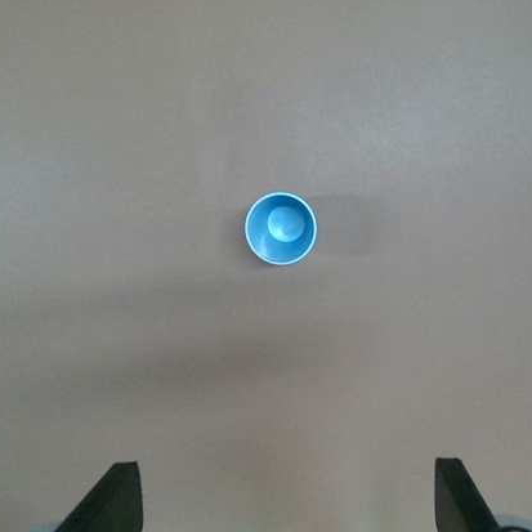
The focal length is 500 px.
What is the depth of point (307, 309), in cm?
65.8
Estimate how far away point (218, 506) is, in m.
0.715
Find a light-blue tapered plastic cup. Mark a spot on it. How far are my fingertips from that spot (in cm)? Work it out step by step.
Where the fingertips would meet: at (288, 468), depth: about 16.4 cm
Light-blue tapered plastic cup: at (282, 226), depth: about 63.1 cm
Forward = object depth - fingertip depth = 63.1 - 16.4 = 46.7 cm
Right of the fingertips: about -3.8 cm
Down from the fingertips: about -13.6 cm
Total distance = sqrt(forward^2 + right^2 + down^2) = sqrt(46.7^2 + (-3.8)^2 + (-13.6)^2) = 48.8 cm
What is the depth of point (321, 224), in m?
0.636
